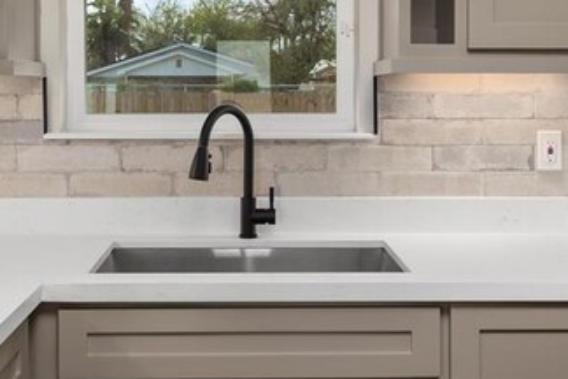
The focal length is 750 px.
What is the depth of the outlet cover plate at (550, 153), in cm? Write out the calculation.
Edges: (549, 129), (548, 171)
Actual size ≈ 12.4 cm
Size in pixels = √((549 - 548)² + (171 - 129)²) = 42 px
Depth = focal length × actual size / size in pixels = 750 × 12.4 / 42 = 221.4 cm
